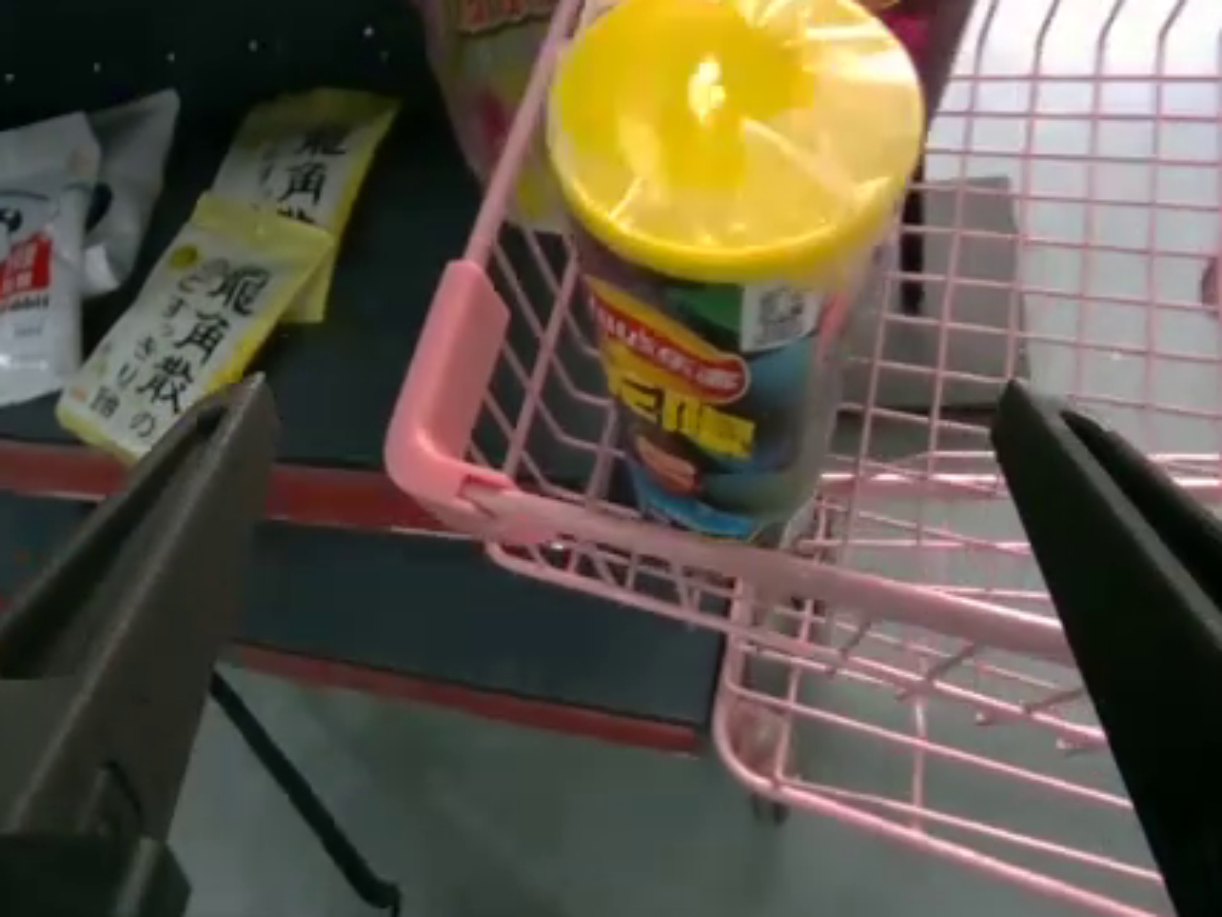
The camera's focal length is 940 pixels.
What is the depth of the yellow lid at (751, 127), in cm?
17.2
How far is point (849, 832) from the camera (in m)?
0.845
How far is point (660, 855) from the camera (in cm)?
88.2
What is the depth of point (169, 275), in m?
0.635
